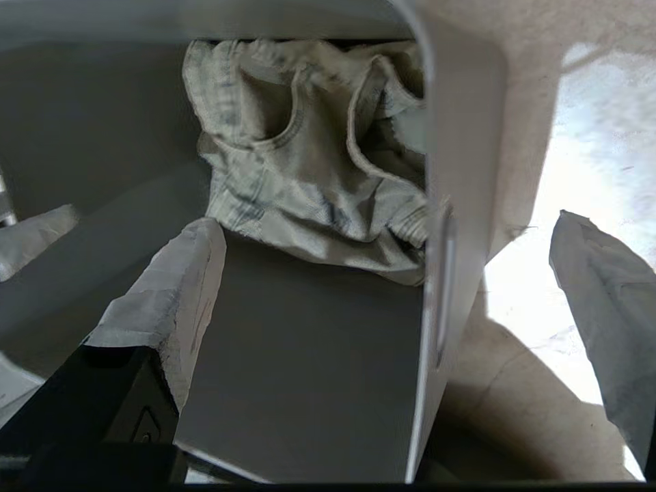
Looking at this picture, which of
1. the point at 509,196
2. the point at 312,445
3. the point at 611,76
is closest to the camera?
the point at 312,445

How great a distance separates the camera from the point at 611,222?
39.6cm

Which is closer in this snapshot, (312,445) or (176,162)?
(312,445)

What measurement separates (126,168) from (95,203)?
0.152ft

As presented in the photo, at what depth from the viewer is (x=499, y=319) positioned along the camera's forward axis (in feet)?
1.586

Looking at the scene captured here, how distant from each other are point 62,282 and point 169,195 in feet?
0.455

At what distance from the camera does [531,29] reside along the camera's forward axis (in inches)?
14.66

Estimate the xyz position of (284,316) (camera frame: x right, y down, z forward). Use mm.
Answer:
(-41, 66, 416)

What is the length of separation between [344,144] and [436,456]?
36.2cm

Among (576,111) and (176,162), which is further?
(176,162)

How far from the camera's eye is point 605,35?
349mm

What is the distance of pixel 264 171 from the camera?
0.455m

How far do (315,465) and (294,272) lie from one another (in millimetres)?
239

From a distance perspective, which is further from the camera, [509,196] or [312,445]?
[509,196]

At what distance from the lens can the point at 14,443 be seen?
6.4 cm

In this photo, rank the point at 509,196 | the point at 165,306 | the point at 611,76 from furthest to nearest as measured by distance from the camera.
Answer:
the point at 509,196, the point at 611,76, the point at 165,306

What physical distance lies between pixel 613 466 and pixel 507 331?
0.653 ft

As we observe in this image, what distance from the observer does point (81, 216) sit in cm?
42.0

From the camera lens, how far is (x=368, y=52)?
0.364 metres

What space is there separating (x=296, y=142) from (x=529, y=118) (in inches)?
8.56

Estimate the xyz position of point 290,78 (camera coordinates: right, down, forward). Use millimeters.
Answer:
(-31, -141, 375)

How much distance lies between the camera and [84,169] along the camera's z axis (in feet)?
1.351

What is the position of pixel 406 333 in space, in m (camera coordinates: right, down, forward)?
(0.071, 0.080, 0.398)
